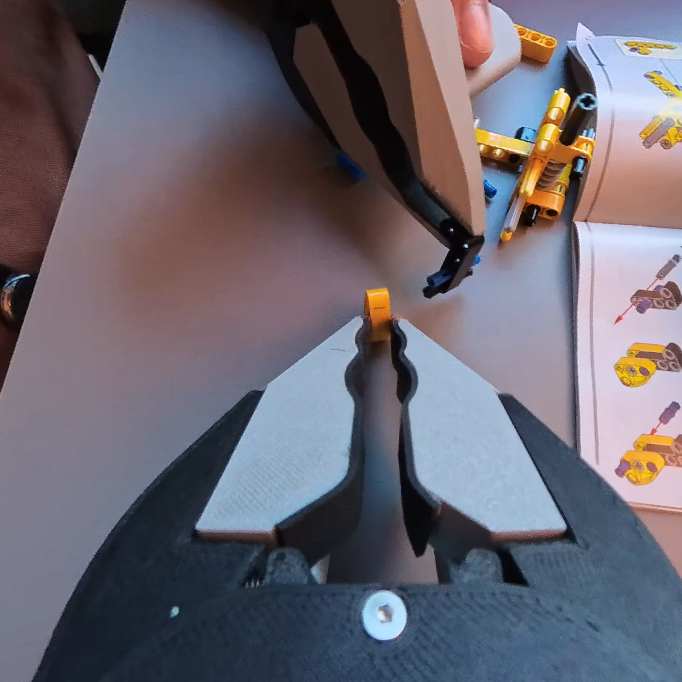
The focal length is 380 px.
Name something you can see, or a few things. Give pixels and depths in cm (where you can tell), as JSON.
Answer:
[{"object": "black angled beam", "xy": [453, 267], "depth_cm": 13.7}, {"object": "blue pin", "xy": [348, 165]}, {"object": "loose yellow beam", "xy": [535, 41], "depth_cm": 19.2}]

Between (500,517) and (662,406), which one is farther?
(662,406)

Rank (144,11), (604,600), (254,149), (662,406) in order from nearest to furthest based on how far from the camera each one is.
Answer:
(604,600) → (662,406) → (254,149) → (144,11)

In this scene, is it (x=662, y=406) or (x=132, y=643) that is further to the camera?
(x=662, y=406)

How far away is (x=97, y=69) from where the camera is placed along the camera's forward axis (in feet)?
1.141

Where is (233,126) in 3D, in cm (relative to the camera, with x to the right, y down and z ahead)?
(-5.3, -11.1, 20.9)

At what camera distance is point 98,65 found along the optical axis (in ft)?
1.138

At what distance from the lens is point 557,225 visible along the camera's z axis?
0.167m

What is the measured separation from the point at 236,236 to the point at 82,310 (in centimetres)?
7.5

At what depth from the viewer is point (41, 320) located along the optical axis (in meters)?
0.186

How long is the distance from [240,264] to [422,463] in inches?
5.43

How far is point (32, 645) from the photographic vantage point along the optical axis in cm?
14.2

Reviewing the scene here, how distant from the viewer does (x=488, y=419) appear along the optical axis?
0.084 meters

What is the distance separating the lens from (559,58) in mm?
197

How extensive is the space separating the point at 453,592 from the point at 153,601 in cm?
4.3

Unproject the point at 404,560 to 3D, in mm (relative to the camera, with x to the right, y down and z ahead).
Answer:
(24, 80, 132)

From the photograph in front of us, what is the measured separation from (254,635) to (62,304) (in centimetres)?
18.7

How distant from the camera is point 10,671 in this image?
14.0 cm
